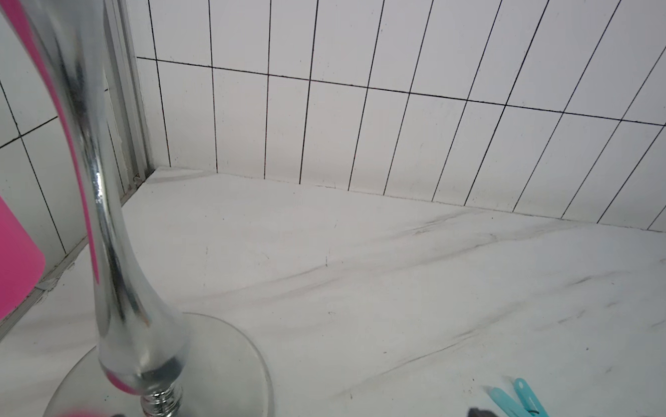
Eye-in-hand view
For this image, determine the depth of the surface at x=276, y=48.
The depth of the surface at x=276, y=48 is 0.438 m.
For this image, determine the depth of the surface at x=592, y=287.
The depth of the surface at x=592, y=287 is 0.416 m.
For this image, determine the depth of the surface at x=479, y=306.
The depth of the surface at x=479, y=306 is 0.358 m.
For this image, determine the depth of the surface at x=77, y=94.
The depth of the surface at x=77, y=94 is 0.107 m.
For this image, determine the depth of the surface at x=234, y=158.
The depth of the surface at x=234, y=158 is 0.499 m.
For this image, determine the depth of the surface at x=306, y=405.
The depth of the surface at x=306, y=405 is 0.239 m.
